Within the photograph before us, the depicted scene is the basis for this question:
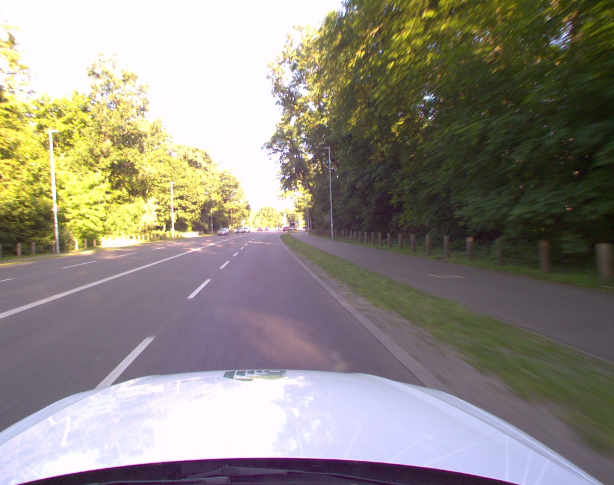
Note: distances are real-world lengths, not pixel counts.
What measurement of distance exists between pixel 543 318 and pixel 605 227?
8.04 meters

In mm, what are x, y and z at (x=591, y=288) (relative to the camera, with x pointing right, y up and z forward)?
(5642, -898, 8839)

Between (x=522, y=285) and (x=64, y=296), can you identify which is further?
(x=522, y=285)

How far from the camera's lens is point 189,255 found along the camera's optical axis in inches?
810

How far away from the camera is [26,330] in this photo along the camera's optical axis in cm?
536

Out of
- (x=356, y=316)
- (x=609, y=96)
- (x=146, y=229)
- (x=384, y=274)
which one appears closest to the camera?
(x=356, y=316)

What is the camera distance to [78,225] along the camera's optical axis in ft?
99.0

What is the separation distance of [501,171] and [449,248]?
16.5ft

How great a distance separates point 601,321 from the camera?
6.25 m

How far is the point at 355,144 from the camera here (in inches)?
1032

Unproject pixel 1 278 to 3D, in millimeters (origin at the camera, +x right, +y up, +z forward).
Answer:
(-9642, -1157, 10889)

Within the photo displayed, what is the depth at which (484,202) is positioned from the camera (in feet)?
36.3

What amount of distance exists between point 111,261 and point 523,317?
638 inches

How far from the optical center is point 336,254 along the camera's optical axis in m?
20.7

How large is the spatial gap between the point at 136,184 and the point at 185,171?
398 inches

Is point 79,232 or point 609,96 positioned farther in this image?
point 79,232

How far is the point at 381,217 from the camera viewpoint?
86.2 ft

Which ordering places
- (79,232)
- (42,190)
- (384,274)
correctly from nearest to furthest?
(384,274) < (42,190) < (79,232)

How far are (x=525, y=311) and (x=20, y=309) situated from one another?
29.4ft

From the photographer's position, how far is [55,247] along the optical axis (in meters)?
26.0

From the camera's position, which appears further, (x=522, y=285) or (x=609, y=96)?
(x=522, y=285)

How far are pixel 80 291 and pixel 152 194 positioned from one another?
53.1 m

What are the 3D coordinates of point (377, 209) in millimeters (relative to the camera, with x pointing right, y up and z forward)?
(4137, 2081, 24848)
